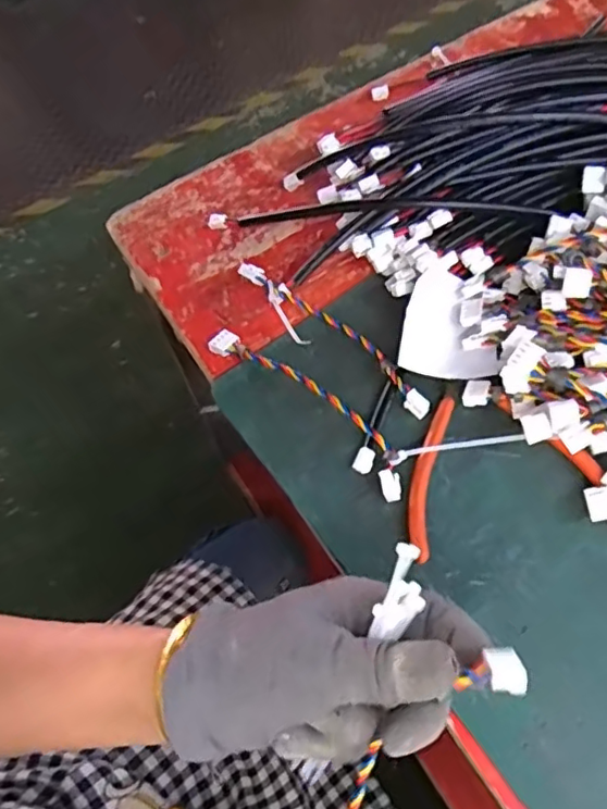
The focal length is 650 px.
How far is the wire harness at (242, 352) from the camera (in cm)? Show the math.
Edges: (219, 331), (401, 488)
Physical size ≈ 15.2 cm
Size in pixels = √((401 - 219)² + (488 - 331)²) = 240 px
Distance from the camera = focal length × physical size / size in pixels = 650 × 15.2 / 240 = 41.2 cm
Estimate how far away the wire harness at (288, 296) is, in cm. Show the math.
Edges: (242, 277), (429, 401)
Physical size ≈ 14.9 cm
Size in pixels = √((429 - 242)² + (401 - 277)²) = 224 px
Distance from the camera = focal length × physical size / size in pixels = 650 × 14.9 / 224 = 43.2 cm
